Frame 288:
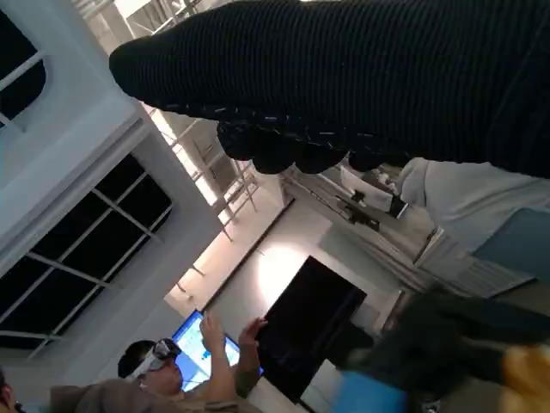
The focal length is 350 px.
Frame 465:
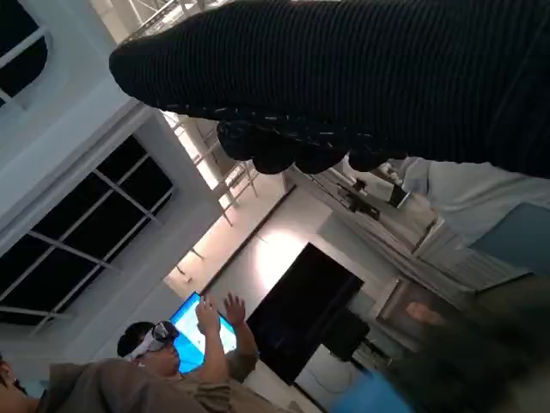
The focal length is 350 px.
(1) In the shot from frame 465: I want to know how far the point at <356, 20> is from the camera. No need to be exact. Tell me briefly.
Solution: 6 centimeters from the camera.
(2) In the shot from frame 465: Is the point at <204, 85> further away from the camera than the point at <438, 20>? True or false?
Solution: True
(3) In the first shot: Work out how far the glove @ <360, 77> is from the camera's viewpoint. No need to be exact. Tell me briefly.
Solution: That's 6 centimeters.
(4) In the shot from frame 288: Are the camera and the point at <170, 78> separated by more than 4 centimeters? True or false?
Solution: True
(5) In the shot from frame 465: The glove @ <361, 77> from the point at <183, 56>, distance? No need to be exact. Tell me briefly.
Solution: Around 4 centimeters, point to point.
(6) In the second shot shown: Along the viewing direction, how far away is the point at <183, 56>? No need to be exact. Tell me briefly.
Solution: Its depth is about 7 centimeters.
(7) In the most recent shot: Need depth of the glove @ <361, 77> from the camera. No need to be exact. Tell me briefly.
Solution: 6 centimeters.
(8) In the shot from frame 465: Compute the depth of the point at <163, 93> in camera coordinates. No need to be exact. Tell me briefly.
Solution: Looks like 8 centimeters.
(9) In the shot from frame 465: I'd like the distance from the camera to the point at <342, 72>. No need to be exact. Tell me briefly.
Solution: Roughly 6 centimeters from the viewpoint.
